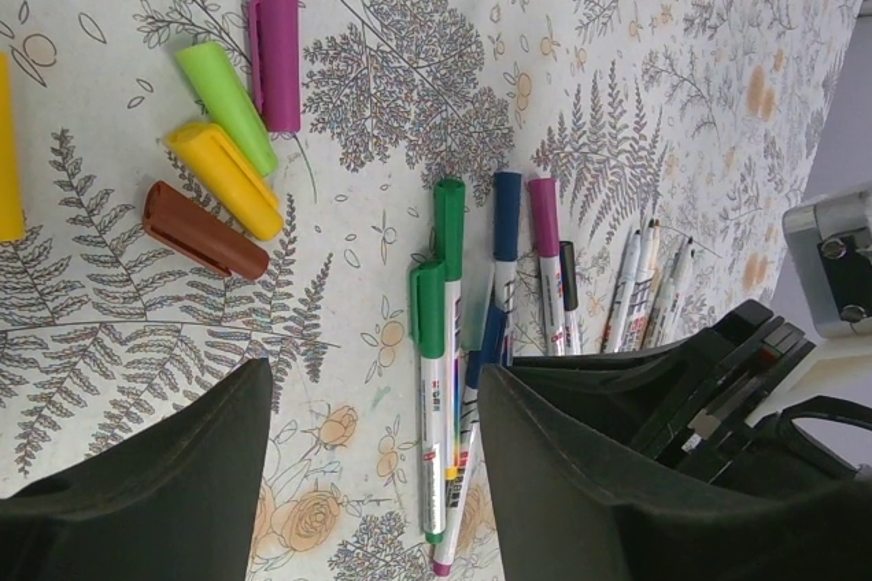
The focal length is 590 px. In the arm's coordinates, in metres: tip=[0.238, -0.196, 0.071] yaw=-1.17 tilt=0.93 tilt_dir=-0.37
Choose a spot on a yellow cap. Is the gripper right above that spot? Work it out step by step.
Yellow cap: pixel (200, 143)
Spot straight below the gripper: (242, 319)
Gap right in the image ≈ -0.016 m
Gap up in the image ≈ 0.057 m
Image right, in the arm's axes = (cos(yaw), sin(yaw)) = (cos(-1.17), sin(-1.17)) = (0.390, -0.921)
Image up, in the arm's axes = (-sin(yaw), cos(yaw)) = (0.921, 0.390)
Move = gap right · image right + gap up · image up = -0.016 · (0.390, -0.921) + 0.057 · (0.921, 0.390) = (0.046, 0.037) m
New position = tip + move = (0.238, -0.196) + (0.046, 0.037) = (0.284, -0.159) m
Length of the move = √(0.046² + 0.037²) = 0.059 m
Lined up (within 0.02 m)? 0.059 ≥ 0.02, so no
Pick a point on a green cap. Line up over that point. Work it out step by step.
Green cap: pixel (450, 188)
Spot straight below the gripper: (242, 319)
Gap right in the image ≈ 0.093 m
Gap up in the image ≈ 0.040 m
Image right, in the arm's axes = (cos(yaw), sin(yaw)) = (cos(-1.17), sin(-1.17)) = (0.390, -0.921)
Image up, in the arm's axes = (-sin(yaw), cos(yaw)) = (0.921, 0.390)
Move = gap right · image right + gap up · image up = 0.093 · (0.390, -0.921) + 0.040 · (0.921, 0.390) = (0.073, -0.070) m
New position = tip + move = (0.238, -0.196) + (0.073, -0.070) = (0.311, -0.266) m
Length of the move = √(0.073² + (-0.070)²) = 0.101 m
Lined up before the move (within 0.02 m)? 0.101 ≥ 0.02, so no
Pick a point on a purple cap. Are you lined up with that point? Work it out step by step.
Purple cap: pixel (276, 6)
Spot straight below the gripper: (242, 319)
Gap right in the image ≈ 0.011 m
Gap up in the image ≈ 0.097 m
Image right, in the arm's axes = (cos(yaw), sin(yaw)) = (cos(-1.17), sin(-1.17)) = (0.390, -0.921)
Image up, in the arm's axes = (-sin(yaw), cos(yaw)) = (0.921, 0.390)
Move = gap right · image right + gap up · image up = 0.011 · (0.390, -0.921) + 0.097 · (0.921, 0.390) = (0.094, 0.028) m
New position = tip + move = (0.238, -0.196) + (0.094, 0.028) = (0.332, -0.168) m
Length of the move = √(0.094² + 0.028²) = 0.098 m
Lined up (within 0.02 m)? 0.098 ≥ 0.02, so no
